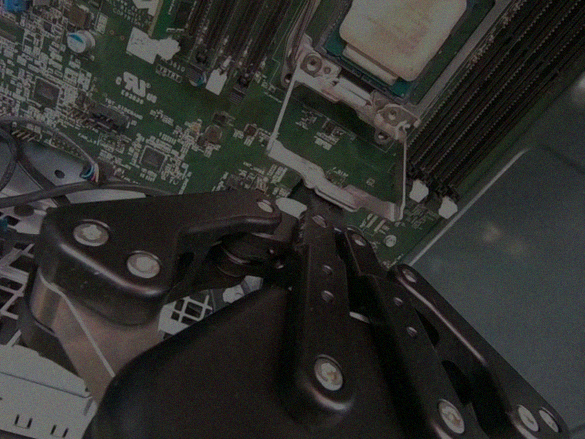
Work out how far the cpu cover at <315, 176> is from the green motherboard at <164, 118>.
Roughly 8.7 cm in a straight line.

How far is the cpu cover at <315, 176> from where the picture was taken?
I'd estimate 15.8 cm.

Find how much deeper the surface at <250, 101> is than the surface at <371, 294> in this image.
The surface at <250, 101> is 8.4 cm farther back.

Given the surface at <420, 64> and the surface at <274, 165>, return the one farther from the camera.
The surface at <274, 165> is farther.

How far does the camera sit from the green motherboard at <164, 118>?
Its depth is about 18.6 cm.

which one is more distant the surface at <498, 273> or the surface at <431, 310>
The surface at <498, 273> is farther.

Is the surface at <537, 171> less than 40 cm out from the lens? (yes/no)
Yes

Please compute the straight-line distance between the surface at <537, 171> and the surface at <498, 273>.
I'd say 5.2 cm.

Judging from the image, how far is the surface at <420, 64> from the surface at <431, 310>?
~11.2 cm

